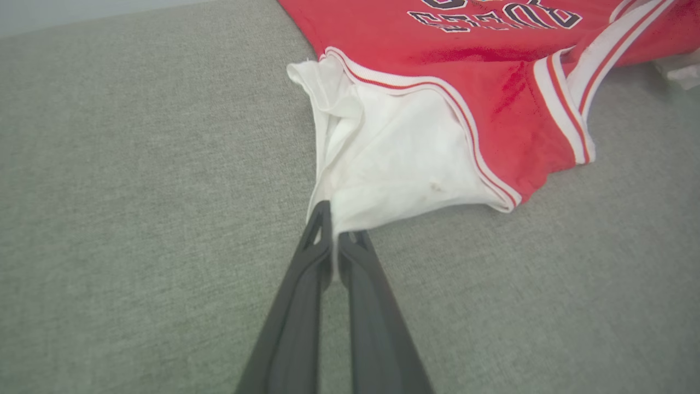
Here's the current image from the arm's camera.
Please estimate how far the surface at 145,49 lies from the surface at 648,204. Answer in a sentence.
Between the surface at 145,49 and the surface at 648,204, the distance is 39.5 centimeters.

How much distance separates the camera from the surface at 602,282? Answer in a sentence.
The camera sees the surface at 602,282 at a depth of 14.5 centimeters.

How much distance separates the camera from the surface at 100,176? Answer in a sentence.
The surface at 100,176 sits 14.9 centimeters from the camera.

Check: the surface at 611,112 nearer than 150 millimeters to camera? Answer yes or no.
No

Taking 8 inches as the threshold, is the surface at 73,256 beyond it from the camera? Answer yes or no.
No

